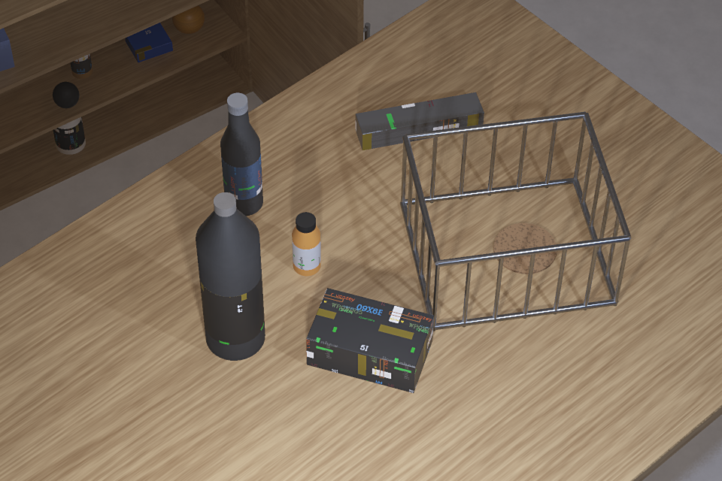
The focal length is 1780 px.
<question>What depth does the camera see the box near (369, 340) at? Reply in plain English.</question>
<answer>Approximately 2.54m.</answer>
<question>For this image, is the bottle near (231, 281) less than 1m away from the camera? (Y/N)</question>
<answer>N.</answer>
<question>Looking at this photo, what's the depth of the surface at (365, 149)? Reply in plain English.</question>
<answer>I'd estimate 2.86m.</answer>
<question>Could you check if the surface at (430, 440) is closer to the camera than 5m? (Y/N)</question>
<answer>Y.</answer>
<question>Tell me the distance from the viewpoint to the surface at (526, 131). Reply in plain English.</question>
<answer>2.69m or so.</answer>
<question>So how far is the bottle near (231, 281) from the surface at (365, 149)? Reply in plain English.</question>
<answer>It comes to 0.49m.</answer>
